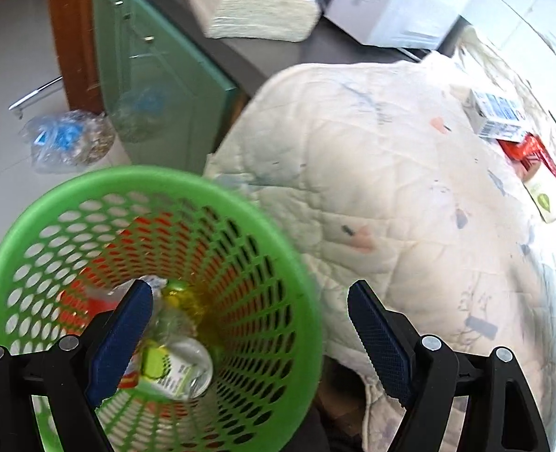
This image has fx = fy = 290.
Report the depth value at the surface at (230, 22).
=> 230 mm
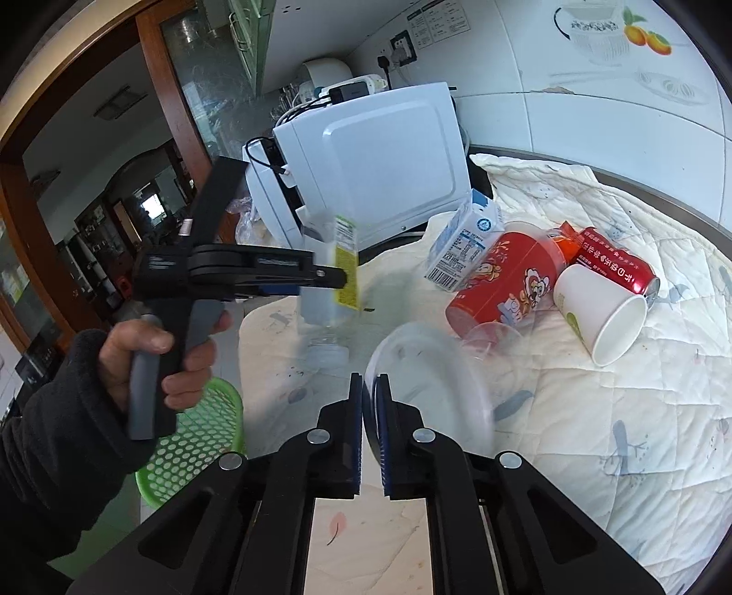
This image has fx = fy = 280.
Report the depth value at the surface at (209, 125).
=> 840 mm
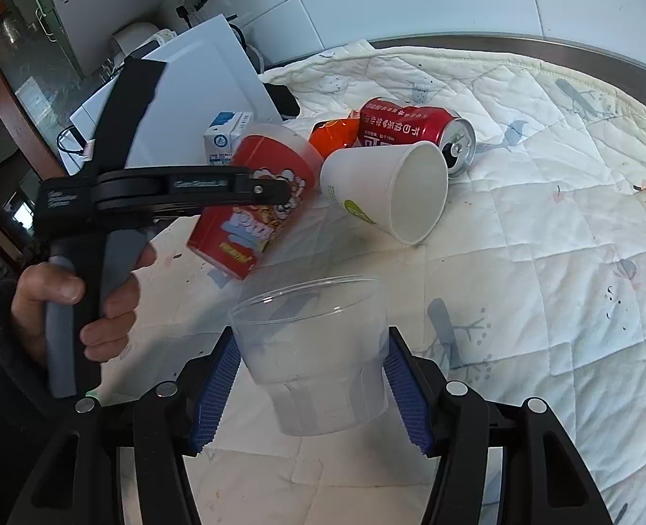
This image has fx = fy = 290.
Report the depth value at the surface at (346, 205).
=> 221 mm
